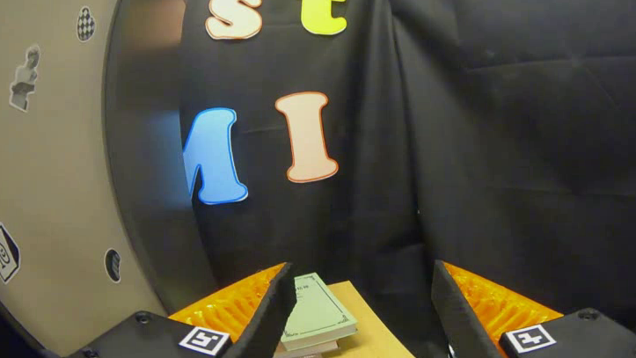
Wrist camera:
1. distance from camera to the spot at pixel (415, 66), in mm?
717
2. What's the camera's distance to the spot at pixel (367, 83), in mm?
713
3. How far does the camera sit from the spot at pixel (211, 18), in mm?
548
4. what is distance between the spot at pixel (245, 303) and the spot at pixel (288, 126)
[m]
0.595
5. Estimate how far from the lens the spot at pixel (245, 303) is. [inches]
4.3
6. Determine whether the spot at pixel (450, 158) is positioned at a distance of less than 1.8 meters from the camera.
yes
